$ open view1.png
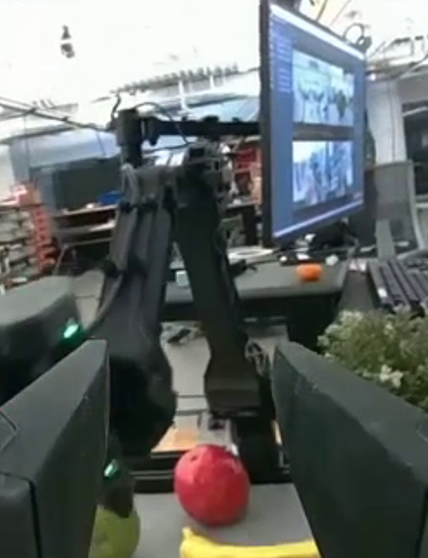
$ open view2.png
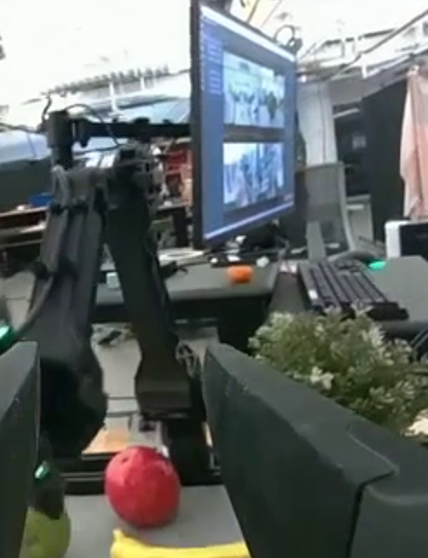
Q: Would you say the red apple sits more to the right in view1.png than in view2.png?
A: yes
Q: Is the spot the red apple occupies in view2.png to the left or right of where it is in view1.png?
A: left
